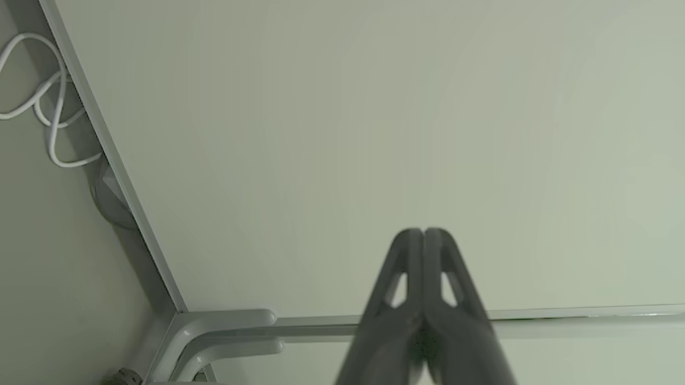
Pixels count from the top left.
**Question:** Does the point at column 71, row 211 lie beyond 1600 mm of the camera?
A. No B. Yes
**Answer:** A. No

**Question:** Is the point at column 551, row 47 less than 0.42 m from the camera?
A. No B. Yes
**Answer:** A. No

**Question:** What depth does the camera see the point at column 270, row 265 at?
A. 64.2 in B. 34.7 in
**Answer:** B. 34.7 in

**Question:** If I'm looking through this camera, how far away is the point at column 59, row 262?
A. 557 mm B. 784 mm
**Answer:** B. 784 mm

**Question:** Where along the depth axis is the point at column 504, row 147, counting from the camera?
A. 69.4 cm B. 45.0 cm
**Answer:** A. 69.4 cm

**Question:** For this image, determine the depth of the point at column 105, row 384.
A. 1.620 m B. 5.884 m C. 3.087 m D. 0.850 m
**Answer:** D. 0.850 m

